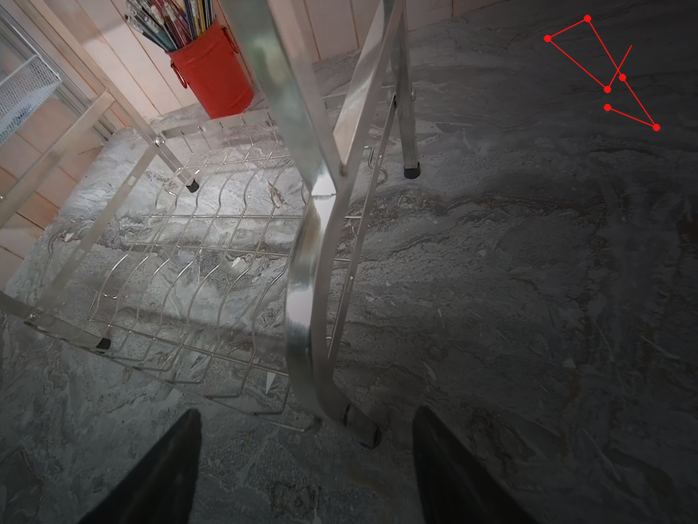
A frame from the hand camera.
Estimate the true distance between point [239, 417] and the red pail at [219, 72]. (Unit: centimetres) 45.9
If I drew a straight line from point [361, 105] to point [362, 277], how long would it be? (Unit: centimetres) 15.4
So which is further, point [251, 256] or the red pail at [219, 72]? red pail at [219, 72]
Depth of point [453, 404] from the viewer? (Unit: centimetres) 20.5
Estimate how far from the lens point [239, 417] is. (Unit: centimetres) 23.0
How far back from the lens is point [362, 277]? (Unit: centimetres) 26.7
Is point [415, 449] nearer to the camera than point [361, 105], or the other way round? point [415, 449]
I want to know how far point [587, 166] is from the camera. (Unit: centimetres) 26.9
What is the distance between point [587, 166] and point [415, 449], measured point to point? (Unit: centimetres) 27.2
